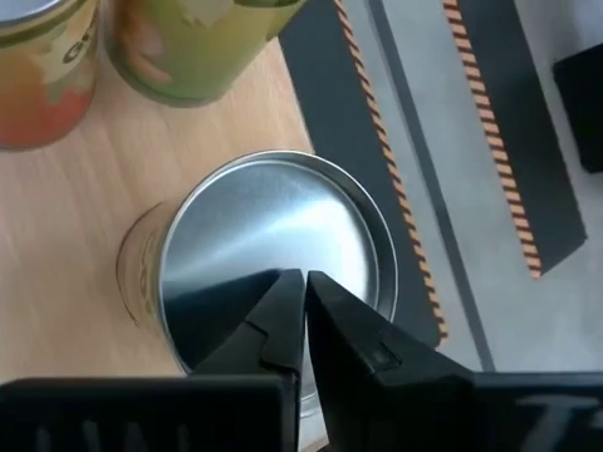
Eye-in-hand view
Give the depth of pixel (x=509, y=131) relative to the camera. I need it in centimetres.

Approx. 187 cm.

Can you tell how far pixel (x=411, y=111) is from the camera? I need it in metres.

Approx. 1.61 m.

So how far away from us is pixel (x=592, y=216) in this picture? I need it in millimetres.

Approx. 2132 mm.

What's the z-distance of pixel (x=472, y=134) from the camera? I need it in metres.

Approx. 1.76 m.

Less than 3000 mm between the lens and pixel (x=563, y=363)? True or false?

True.

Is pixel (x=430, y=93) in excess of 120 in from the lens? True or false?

False.

